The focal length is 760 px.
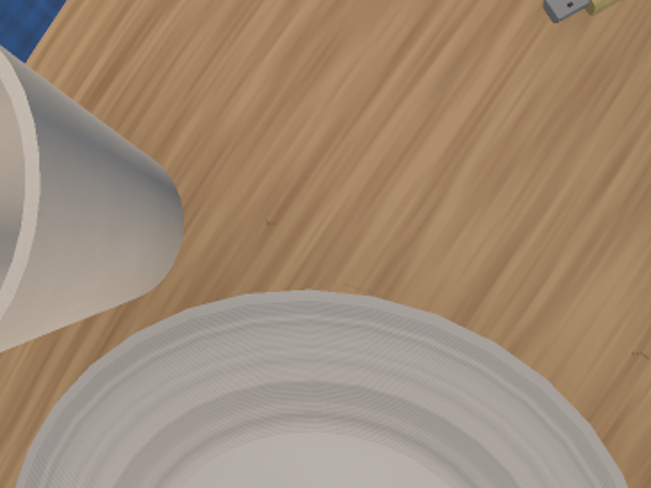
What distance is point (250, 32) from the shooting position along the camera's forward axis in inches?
9.25

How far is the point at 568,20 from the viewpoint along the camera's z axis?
0.22 meters

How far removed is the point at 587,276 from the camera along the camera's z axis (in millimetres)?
219

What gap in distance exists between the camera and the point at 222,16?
23.6 centimetres

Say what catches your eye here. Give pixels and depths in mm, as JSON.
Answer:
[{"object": "plate", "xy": [329, 474], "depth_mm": 224}]

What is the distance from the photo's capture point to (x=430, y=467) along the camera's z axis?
0.22 m

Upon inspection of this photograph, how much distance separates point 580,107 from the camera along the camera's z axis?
0.22 meters

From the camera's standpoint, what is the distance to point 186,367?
217 mm

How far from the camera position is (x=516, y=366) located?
199 millimetres
